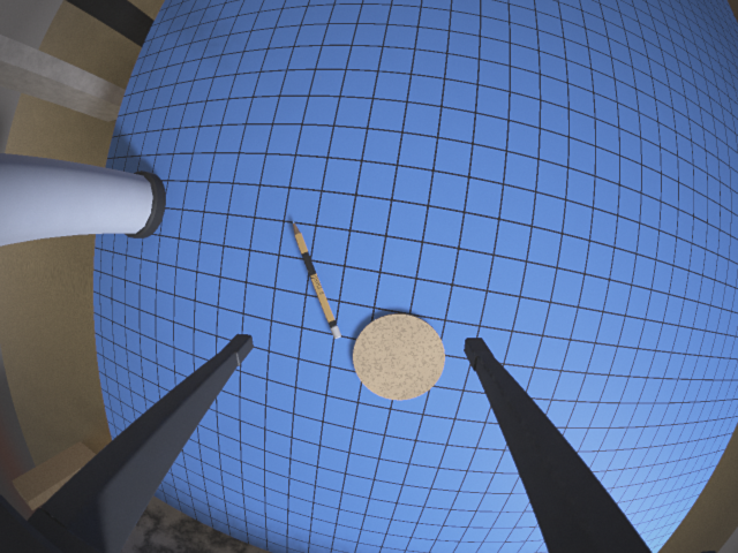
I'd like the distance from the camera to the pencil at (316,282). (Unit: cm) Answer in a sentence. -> Looking through the camera, the pencil at (316,282) is about 30.8 centimetres away.
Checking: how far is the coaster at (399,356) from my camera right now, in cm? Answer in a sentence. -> Relative to the camera, the coaster at (399,356) sits at a depth of 30.6 centimetres.
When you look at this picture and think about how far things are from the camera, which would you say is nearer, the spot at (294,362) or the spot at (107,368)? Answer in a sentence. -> Of the spot at (294,362) and the spot at (107,368), the one in front from the camera's view is the spot at (294,362).
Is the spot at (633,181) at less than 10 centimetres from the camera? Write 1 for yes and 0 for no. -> 0
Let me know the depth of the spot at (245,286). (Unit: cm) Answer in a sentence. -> The picture puts the spot at (245,286) at a depth of 32.8 centimetres.
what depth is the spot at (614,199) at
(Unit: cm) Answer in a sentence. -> The depth at the spot at (614,199) is 26.4 centimetres.
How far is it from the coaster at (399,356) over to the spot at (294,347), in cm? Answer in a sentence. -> distance from the coaster at (399,356) to the spot at (294,347) is roughly 11.2 centimetres
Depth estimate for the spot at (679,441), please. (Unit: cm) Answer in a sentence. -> The camera sees the spot at (679,441) at a depth of 26.2 centimetres.
